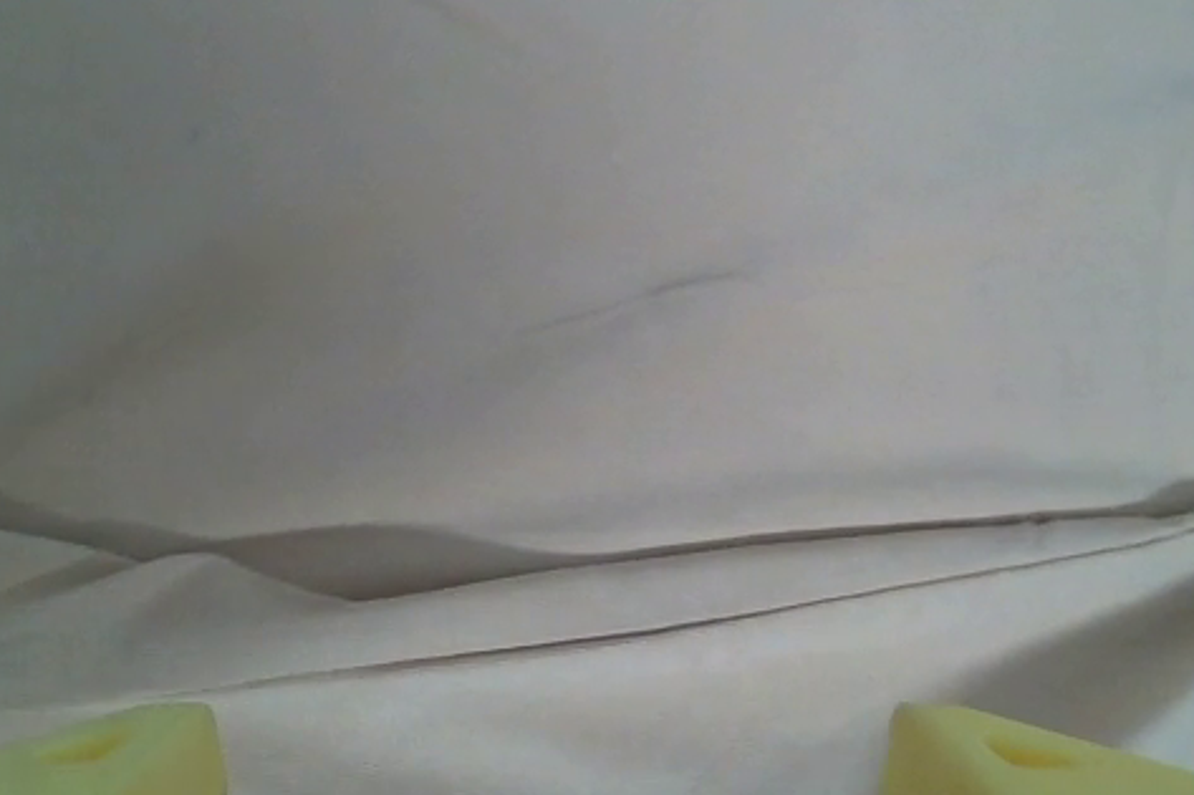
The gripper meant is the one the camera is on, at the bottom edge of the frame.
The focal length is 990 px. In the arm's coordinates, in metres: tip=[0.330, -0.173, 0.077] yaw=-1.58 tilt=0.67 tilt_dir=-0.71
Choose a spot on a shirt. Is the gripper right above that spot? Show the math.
Shirt: pixel (526, 160)
Where the gripper would land: (376, 647)
Gap right in the picture: about 0.024 m
Gap up in the picture: about 0.074 m
Picture right, in the arm's axes = (cos(yaw), sin(yaw)) = (cos(-1.58), sin(-1.58)) = (-0.009, -1.000)
Picture up, in the arm's axes = (-sin(yaw), cos(yaw)) = (1.000, -0.009)
Move = gap right * picture right + gap up * picture up = 0.024 * (-0.009, -1.000) + 0.074 * (1.000, -0.009) = (0.074, -0.025) m
Goal = tip + move = (0.330, -0.173) + (0.074, -0.025) = (0.404, -0.198) m
Length of the move = sqrt(0.074^2 + (-0.025)^2) = 0.078 m
Lined up (within 0.02 m)? 0.078 >= 0.02, so no
